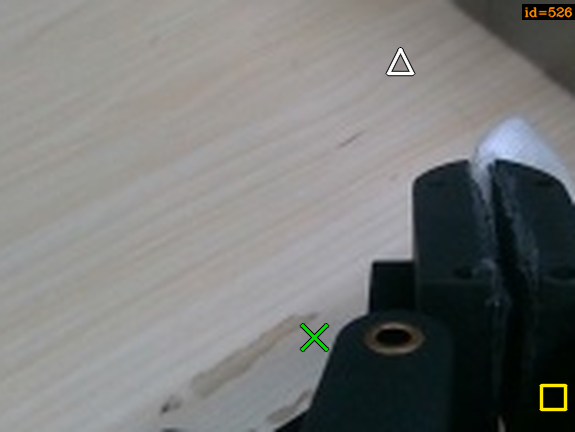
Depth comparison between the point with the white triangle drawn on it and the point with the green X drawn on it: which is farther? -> The point with the white triangle drawn on it, by depth.
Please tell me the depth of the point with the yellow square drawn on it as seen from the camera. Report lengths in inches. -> I'd estimate 3.1 inches.
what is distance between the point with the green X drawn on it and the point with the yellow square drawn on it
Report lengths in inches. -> ~6.7 inches
